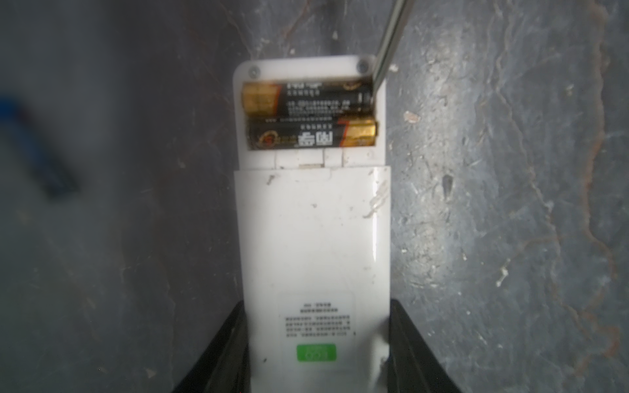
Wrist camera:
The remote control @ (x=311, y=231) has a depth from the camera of 7.7 cm.
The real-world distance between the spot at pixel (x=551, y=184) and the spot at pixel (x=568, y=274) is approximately 3.8 cm.
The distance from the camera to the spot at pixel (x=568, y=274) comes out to 9.3 cm.
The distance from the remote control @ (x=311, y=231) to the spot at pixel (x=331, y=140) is 3.0 cm.
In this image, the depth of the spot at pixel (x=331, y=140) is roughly 7.6 cm.
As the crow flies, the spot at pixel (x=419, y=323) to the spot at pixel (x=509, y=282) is 4.2 cm.
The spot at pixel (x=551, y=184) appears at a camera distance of 8.9 cm.
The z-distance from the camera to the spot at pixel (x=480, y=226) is 9.2 cm.
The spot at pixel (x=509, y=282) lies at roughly 9.5 cm from the camera.
